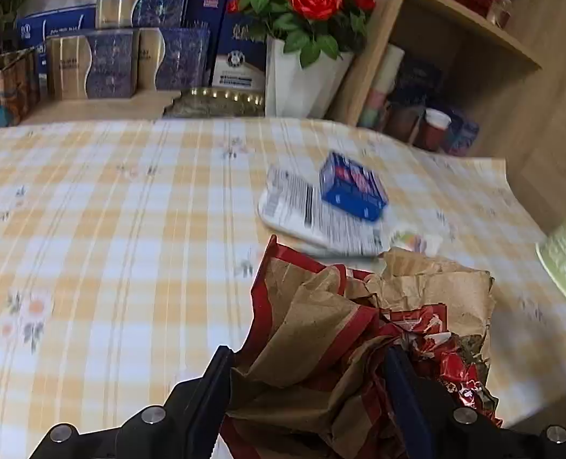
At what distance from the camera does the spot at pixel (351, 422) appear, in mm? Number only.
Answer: 107
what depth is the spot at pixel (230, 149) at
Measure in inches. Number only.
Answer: 20.2
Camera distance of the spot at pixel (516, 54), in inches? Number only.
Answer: 24.1
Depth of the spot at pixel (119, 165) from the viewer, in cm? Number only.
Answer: 42.5
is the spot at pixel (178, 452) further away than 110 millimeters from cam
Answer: No
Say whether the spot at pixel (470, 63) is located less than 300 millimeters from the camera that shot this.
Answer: No
